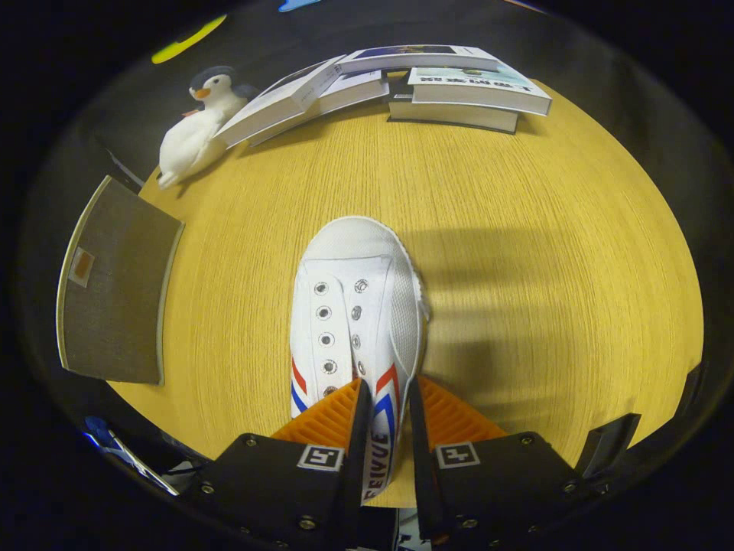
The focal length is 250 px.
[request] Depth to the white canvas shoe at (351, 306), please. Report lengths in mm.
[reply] 151 mm
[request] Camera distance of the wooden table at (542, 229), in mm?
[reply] 179 mm
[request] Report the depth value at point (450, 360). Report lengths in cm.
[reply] 16.8 cm
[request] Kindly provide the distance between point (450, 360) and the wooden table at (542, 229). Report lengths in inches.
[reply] 6.0 in
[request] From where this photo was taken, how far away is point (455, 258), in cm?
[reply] 19.4 cm
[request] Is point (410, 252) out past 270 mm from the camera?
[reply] No
